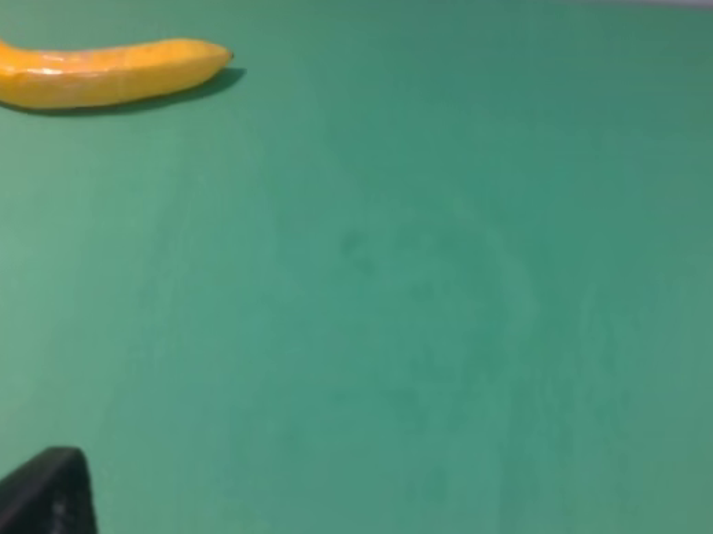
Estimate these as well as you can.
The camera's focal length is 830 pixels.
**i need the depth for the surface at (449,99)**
0.579 metres

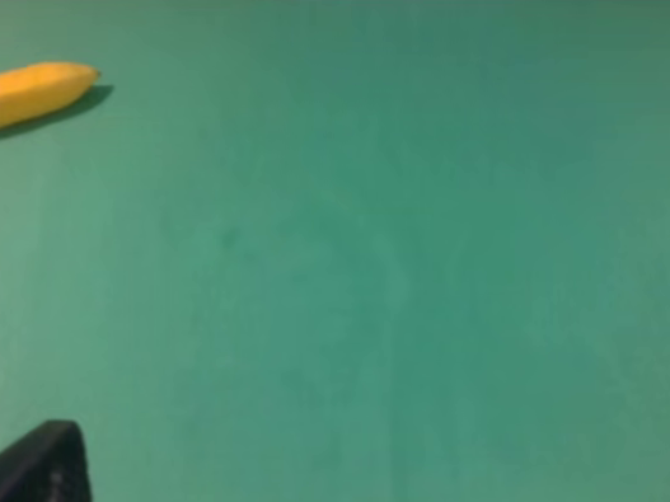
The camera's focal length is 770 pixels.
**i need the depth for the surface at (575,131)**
0.554 metres

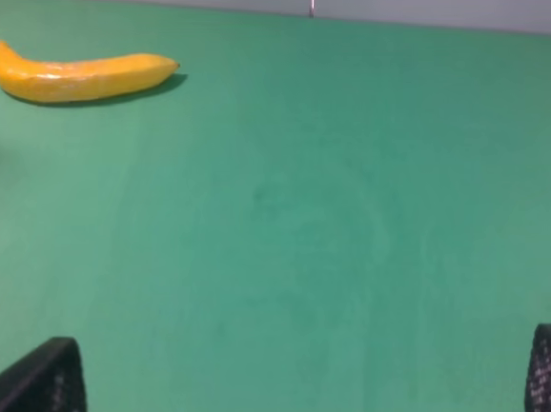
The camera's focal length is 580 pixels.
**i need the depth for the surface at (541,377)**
0.124 metres

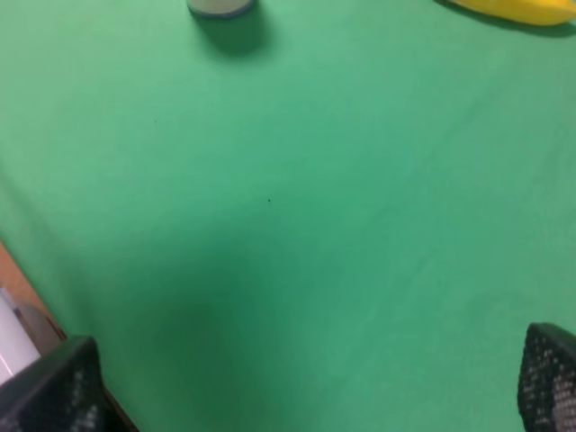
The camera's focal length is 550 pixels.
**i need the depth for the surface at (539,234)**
0.395 metres

